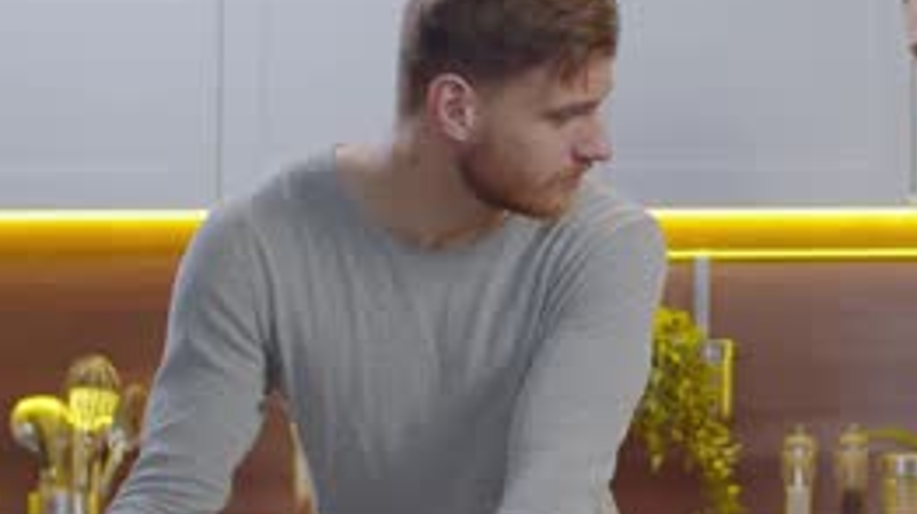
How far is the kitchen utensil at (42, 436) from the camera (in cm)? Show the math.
Opposite edges: (41, 394), (42, 479)
True span ≈ 12.4 cm
Apparent span = sqrt((42 - 41)^2 + (479 - 394)^2) = 85 px
Focal length ≈ 2440 px
Distance = focal length * true span / apparent span = 2440 * 12.4 / 85 = 356.0 cm
